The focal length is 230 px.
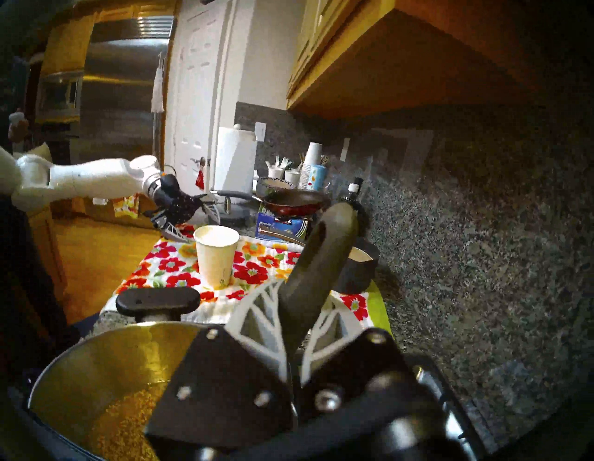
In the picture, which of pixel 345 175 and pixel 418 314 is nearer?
pixel 418 314

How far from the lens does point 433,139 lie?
496mm

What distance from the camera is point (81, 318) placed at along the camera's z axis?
3.772 feet

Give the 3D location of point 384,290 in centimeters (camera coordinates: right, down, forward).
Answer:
(23.2, 15.6, 55.7)

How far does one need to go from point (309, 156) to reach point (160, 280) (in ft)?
2.907

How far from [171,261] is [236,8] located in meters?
1.650

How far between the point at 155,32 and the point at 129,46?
0.883 ft

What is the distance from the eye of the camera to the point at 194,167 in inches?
68.09

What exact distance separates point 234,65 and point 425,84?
1350mm

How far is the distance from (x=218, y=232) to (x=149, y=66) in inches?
86.90

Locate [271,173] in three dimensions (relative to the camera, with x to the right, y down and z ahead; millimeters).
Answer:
(-129, -324, 1314)

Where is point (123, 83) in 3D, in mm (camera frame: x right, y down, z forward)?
(-1545, -1322, 1716)

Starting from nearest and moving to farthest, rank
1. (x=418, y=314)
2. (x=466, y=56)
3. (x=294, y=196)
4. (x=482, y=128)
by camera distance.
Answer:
(x=466, y=56), (x=482, y=128), (x=418, y=314), (x=294, y=196)

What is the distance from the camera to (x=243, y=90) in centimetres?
132.2

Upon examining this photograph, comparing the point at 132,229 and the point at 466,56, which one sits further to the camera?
the point at 132,229

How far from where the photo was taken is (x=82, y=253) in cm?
169.2

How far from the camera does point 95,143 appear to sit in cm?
187.2

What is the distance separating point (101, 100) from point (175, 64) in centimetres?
81.2

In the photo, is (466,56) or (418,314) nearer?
(466,56)

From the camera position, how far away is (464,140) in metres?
0.399

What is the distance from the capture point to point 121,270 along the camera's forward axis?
164.1cm

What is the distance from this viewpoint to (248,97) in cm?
133.7

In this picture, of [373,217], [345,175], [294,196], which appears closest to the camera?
[373,217]
